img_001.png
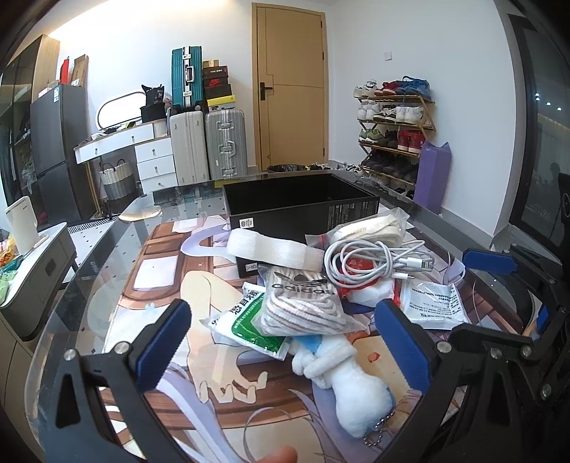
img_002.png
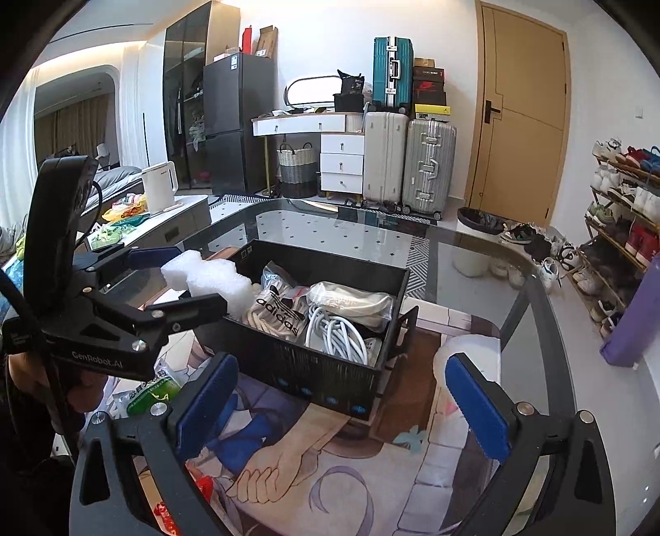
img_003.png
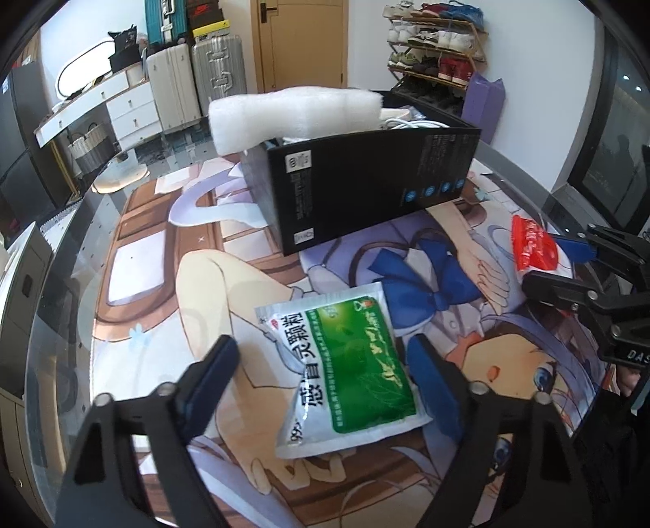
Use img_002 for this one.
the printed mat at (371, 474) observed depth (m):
0.146
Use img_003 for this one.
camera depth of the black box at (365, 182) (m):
0.146
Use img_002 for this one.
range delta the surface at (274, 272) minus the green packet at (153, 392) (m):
0.097
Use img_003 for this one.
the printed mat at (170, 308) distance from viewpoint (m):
0.135
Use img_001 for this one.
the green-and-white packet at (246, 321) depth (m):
0.157
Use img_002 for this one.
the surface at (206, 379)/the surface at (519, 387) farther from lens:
surface at (519, 387)
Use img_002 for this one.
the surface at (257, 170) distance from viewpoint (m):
2.119
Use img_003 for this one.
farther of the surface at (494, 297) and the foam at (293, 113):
surface at (494, 297)
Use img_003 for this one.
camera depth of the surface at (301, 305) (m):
0.125
